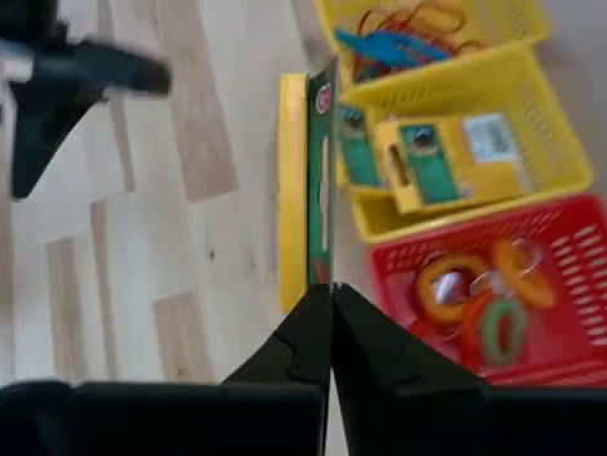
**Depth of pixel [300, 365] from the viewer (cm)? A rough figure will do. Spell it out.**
six centimetres

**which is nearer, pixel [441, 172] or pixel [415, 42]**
pixel [441, 172]

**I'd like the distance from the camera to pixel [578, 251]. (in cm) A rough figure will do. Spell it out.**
twenty-nine centimetres

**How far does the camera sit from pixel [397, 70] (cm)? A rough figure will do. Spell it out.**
thirty-four centimetres

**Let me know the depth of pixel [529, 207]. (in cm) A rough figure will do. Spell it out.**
twenty-seven centimetres

